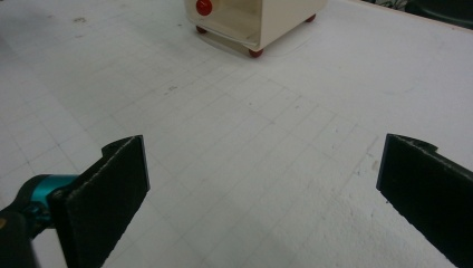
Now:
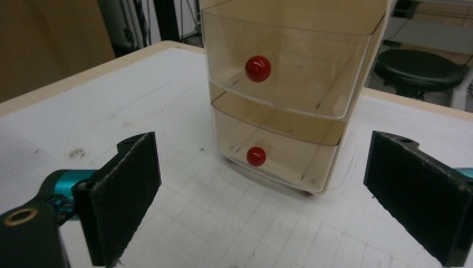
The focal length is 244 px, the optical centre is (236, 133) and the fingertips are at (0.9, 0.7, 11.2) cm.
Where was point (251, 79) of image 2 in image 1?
out of view
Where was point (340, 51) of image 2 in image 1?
out of view
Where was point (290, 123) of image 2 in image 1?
out of view
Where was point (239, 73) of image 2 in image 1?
out of view
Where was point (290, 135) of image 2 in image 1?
out of view
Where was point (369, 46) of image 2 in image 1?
out of view
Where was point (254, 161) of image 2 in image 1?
[201, 9]
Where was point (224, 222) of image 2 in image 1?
[178, 65]
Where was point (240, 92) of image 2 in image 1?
out of view
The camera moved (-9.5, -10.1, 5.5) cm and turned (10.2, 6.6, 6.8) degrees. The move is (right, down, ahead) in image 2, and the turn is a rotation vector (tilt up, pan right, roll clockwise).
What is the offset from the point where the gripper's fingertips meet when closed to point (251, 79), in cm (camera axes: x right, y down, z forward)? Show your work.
In image 1: out of view, so can't triangulate
Depth ≈ 17.1 cm
Right of the camera = (x − centre x) × depth / focal length = (251 − 236) × 17.1 / 244 = 1.1 cm
Down from the camera = (y − centre y) × depth / focal length = (79 − 133) × 17.1 / 244 = -3.8 cm
Offset = (right, down, depth) − fingertips = (1.1, -3.8, 17.1) − (0.9, 0.7, 11.2) = (0.2, -4.5, 5.9) cm
Between the fingers? no
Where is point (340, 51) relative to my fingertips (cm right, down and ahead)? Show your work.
In image 1: out of view, so can't triangulate
Depth ≈ 14.8 cm
Right of the camera = (x − centre x) × depth / focal length = (340 − 236) × 14.8 / 244 = 6.3 cm
Down from the camera = (y − centre y) × depth / focal length = (51 − 133) × 14.8 / 244 = -5.0 cm
Offset = (right, down, depth) − fingertips = (6.3, -5.0, 14.8) − (0.9, 0.7, 11.2) = (5.4, -5.7, 3.6) cm
Between the fingers? no
